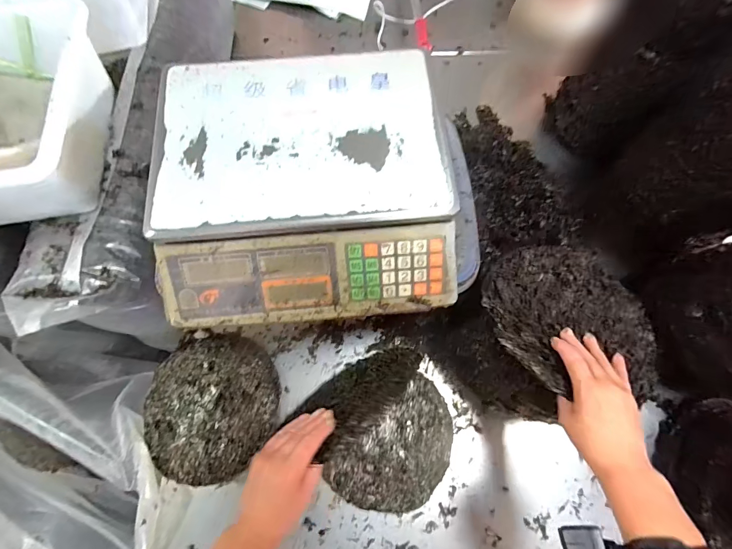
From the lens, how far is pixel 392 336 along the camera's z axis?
1.950ft

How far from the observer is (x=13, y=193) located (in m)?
0.41

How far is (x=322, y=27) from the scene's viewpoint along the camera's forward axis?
34.53 inches

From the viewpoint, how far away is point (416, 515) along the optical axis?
507 millimetres

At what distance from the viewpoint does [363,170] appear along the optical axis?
395 mm

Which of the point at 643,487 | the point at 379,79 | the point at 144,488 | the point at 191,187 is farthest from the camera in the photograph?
the point at 144,488

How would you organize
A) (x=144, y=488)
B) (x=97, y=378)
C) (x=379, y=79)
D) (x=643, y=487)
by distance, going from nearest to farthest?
(x=643, y=487)
(x=379, y=79)
(x=144, y=488)
(x=97, y=378)

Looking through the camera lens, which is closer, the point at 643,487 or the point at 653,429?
the point at 643,487

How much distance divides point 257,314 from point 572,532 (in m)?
0.36

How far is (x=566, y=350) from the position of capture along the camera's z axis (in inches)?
14.65

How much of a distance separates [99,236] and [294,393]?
34.2cm

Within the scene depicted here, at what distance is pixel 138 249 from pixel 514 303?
486mm

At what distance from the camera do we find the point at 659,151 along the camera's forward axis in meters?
0.51

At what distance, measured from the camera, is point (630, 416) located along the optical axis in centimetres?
32.8

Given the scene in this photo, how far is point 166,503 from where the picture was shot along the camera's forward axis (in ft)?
1.68

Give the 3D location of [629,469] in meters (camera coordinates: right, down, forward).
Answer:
(0.224, 0.166, 0.312)

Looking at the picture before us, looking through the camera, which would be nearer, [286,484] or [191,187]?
[286,484]

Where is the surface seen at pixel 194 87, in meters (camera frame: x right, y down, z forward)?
(-0.202, -0.220, 0.432)

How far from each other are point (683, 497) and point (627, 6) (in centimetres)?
69.4

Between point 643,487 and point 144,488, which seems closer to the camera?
point 643,487

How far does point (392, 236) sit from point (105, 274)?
14.39 inches

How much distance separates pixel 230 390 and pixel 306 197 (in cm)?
33.3

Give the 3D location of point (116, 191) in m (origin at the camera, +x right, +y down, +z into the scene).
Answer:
(-0.344, -0.115, 0.506)
